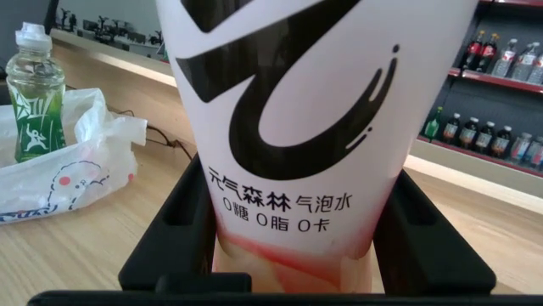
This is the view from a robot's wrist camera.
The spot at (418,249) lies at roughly seven centimetres from the camera.
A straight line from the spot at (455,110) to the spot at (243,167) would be two hundred eighteen centimetres long.
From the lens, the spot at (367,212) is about eight centimetres away.
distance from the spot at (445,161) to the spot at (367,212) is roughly thirty-eight centimetres
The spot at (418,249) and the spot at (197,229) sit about six centimetres from each other.
